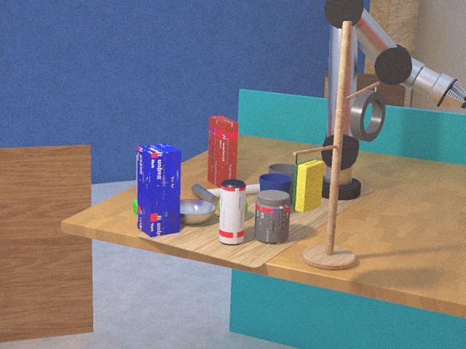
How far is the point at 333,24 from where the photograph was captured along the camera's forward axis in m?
1.825

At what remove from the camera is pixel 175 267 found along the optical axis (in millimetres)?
3393

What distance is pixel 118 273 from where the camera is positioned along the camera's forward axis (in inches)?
129.91

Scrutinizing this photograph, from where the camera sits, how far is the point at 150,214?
1617mm

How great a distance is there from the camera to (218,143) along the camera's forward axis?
6.496 ft

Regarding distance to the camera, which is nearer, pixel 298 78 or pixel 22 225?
pixel 22 225

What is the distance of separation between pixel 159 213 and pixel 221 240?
5.77 inches

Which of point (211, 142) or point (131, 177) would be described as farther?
point (131, 177)

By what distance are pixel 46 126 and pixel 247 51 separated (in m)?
1.329

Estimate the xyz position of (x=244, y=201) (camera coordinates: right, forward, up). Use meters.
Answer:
(0.024, 1.588, -0.058)

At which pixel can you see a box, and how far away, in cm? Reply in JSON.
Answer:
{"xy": [159, 189], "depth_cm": 160.9}

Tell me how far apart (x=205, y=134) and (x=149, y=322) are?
6.821 feet

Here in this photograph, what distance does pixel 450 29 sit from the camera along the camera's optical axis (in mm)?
4534

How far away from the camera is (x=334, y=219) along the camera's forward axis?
151.7cm

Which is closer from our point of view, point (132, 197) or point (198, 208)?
point (198, 208)

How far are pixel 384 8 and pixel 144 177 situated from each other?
277.5 cm

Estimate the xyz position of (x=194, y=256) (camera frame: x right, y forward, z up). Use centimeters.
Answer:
(-8.1, 158.8, -17.3)

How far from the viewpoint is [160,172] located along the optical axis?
1600 millimetres
